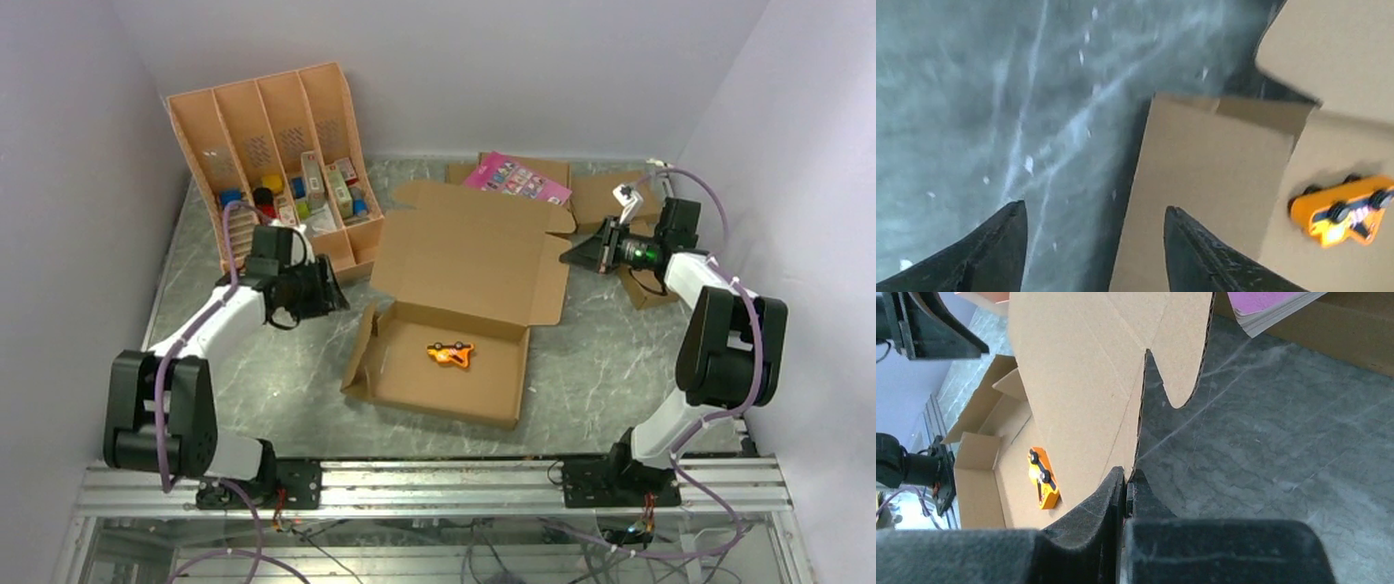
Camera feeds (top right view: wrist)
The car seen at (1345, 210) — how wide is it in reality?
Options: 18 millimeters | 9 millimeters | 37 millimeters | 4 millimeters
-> 37 millimeters
